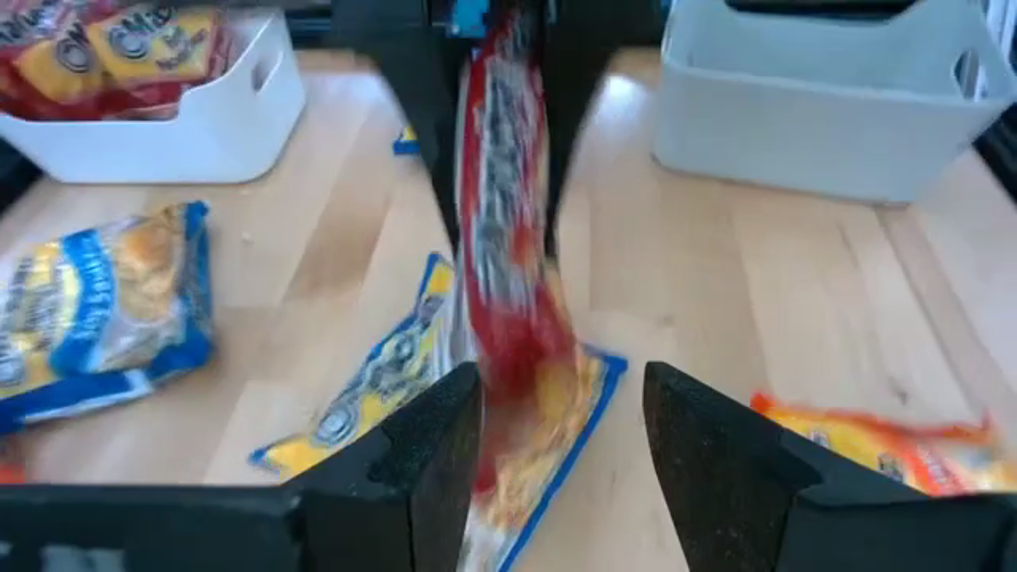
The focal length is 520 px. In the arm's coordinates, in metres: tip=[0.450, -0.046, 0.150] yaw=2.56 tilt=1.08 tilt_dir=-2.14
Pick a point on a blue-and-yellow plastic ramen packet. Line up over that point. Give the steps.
Blue-and-yellow plastic ramen packet: pixel (107, 304)
Spot straight below the gripper: (547, 567)
Error right in the picture ≈ -0.243 m
Error up in the picture ≈ 0.127 m
Picture right, in the arm's axes = (cos(yaw), sin(yaw)) = (cos(2.56), sin(2.56)) = (-0.836, 0.549)
Picture up, in the arm's axes = (-sin(yaw), cos(yaw)) = (-0.549, -0.836)
Move = error right × picture right + error up × picture up = -0.243 × (-0.836, 0.549) + 0.127 × (-0.549, -0.836) = (0.133, -0.240) m
Target = tip + move = (0.450, -0.046) + (0.133, -0.240) = (0.583, -0.286) m
Length of the move = √(0.133² + (-0.240)²) = 0.274 m
Lined up already (within 0.02 m)? 0.274 ≥ 0.02, so no
